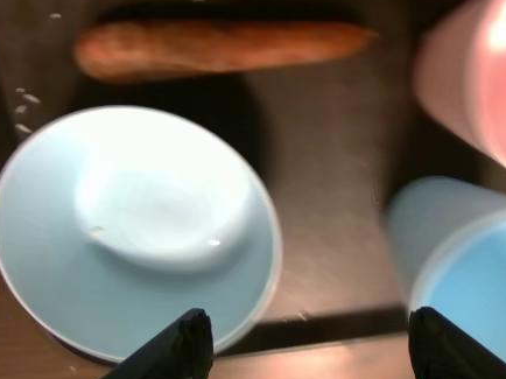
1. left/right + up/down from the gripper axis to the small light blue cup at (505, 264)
It's 9.1 cm right and 3.2 cm down in the gripper's frame.
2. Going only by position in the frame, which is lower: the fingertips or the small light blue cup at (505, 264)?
In the frame, the fingertips appear lower than the small light blue cup at (505, 264).
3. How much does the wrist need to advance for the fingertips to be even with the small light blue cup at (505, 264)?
6.9 cm more.
